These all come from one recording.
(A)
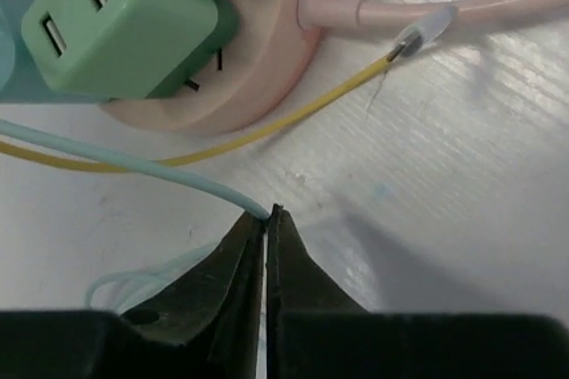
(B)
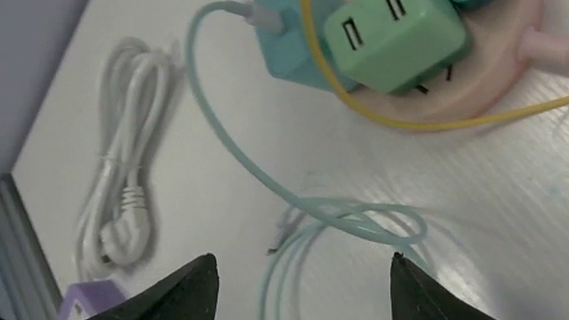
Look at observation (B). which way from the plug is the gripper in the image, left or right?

left

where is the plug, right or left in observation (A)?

left

